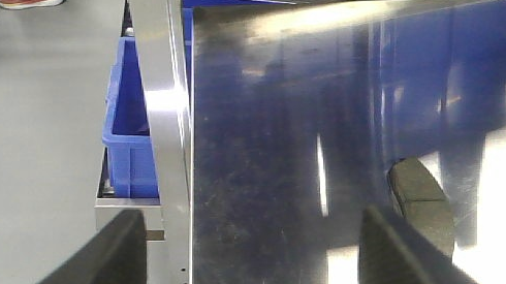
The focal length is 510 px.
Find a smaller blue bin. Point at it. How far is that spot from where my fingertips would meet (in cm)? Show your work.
Where the fingertips would meet: at (255, 242), depth ≈ 12.0 cm
Smaller blue bin: at (126, 136), depth ≈ 94.4 cm
Ahead = object depth − fingertip depth = 94.4 − 12.0 = 82.4 cm
Right of the fingertips ≈ -23.5 cm
Down from the fingertips ≈ 1.1 cm
Distance = √(ahead² + right² + down²) = √(82.4² + (-23.5)² + 1.1²) = 85.7 cm
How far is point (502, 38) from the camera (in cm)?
62.2
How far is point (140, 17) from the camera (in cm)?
65.5
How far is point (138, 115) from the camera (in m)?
1.119
